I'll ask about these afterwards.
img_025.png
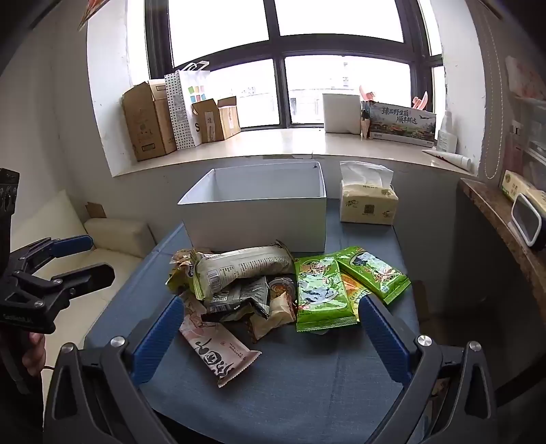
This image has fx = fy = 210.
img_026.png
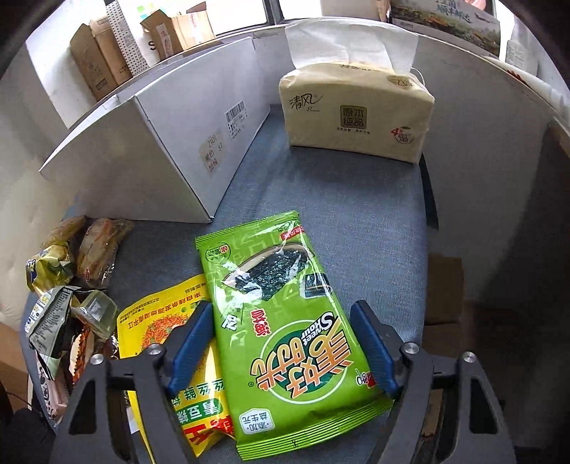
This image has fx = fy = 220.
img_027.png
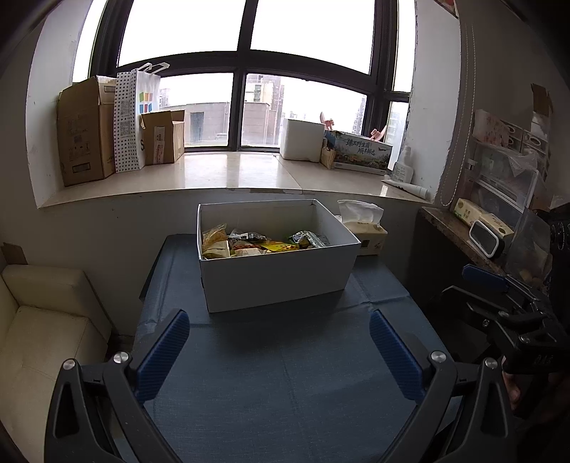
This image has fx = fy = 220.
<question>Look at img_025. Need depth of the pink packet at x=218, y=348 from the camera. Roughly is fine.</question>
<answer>0.25 metres from the camera.</answer>
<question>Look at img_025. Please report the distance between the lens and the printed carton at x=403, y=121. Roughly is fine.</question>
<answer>Estimated at 0.62 metres.</answer>
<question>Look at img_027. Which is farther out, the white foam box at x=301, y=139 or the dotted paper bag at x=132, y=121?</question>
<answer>The white foam box, by depth.</answer>
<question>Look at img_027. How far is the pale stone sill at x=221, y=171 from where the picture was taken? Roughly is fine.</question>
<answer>0.65 metres.</answer>
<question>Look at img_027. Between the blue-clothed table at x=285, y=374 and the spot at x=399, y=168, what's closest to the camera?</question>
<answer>The closer one is the blue-clothed table at x=285, y=374.</answer>
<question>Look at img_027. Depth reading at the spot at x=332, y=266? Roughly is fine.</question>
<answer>Roughly 0.40 metres.</answer>
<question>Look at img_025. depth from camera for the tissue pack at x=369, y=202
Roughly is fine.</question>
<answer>0.43 metres, roughly.</answer>
